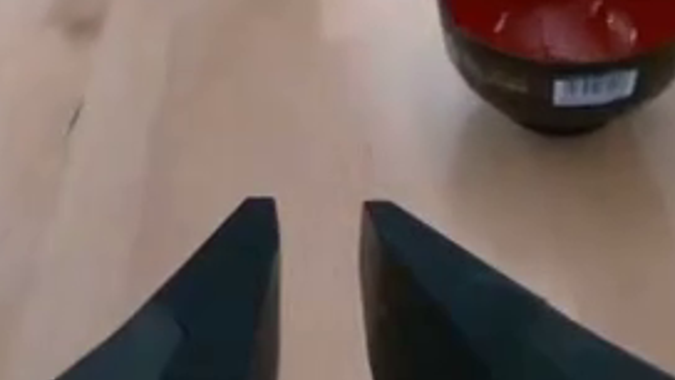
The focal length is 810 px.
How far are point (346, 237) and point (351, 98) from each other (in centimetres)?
9.7

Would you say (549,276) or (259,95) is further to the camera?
(259,95)

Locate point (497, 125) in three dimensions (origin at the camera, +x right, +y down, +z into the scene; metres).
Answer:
(0.078, -0.033, 0.406)

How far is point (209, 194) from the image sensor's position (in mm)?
393

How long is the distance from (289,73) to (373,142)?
0.257 ft

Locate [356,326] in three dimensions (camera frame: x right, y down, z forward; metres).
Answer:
(0.006, 0.054, 0.332)

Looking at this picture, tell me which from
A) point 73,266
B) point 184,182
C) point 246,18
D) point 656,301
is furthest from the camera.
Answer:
point 246,18

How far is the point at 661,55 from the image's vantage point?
12.99 inches

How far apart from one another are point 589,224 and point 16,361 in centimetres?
25.1

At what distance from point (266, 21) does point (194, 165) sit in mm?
129

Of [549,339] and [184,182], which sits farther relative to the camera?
[184,182]

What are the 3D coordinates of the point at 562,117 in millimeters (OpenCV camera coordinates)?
(97, -32, 361)

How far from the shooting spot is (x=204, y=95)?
44.9 centimetres

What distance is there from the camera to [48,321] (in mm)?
349

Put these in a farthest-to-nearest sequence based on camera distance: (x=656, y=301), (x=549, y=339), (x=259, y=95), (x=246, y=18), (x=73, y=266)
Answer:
(x=246, y=18)
(x=259, y=95)
(x=73, y=266)
(x=656, y=301)
(x=549, y=339)

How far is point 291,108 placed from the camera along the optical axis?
1.420ft

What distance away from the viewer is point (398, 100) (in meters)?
0.426

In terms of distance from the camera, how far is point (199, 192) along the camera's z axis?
0.395m

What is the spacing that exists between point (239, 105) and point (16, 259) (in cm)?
14.3

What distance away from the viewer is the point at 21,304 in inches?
14.06

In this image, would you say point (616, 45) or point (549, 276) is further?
point (616, 45)

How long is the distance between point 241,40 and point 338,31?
59 mm

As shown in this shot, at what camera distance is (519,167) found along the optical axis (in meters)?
0.384
